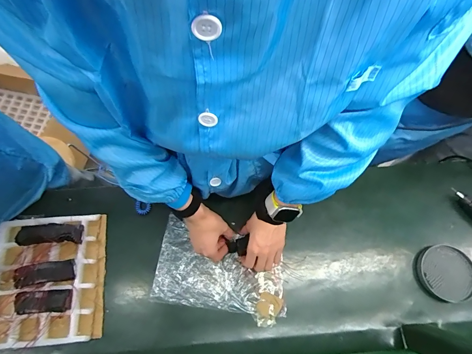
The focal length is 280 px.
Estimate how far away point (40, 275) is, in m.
0.566
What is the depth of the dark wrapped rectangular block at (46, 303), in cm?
55.4
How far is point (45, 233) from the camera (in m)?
0.591
